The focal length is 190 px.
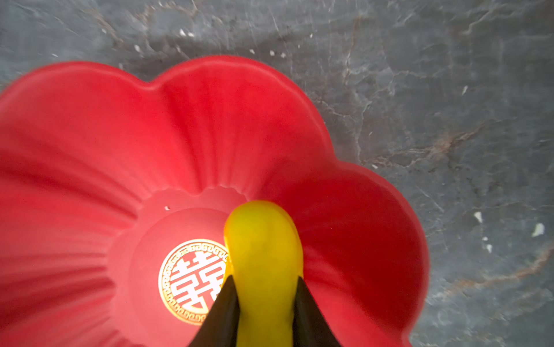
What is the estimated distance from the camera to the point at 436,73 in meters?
0.13

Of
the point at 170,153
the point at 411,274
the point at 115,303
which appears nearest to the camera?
the point at 411,274

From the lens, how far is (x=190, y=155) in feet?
0.38

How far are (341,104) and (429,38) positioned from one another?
0.238 feet

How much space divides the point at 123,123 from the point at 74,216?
6.6cm

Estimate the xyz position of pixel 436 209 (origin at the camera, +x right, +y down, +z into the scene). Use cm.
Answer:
(12.3, 2.5, 14.1)

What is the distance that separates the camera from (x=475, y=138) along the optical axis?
0.14 m

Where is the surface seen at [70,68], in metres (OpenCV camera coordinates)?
(-0.085, -0.042, 0.084)

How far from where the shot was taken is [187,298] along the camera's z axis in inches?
5.46

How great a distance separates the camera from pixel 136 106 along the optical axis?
95 millimetres

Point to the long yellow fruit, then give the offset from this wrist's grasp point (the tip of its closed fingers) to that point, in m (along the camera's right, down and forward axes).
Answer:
[261,240], offset (-0.002, -0.023, -0.011)

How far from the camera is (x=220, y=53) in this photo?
0.13 meters

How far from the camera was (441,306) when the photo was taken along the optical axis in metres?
0.15

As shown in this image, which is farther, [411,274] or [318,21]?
[318,21]

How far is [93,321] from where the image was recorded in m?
0.13

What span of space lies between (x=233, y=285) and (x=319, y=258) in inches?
2.35

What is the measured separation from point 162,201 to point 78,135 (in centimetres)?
5.5
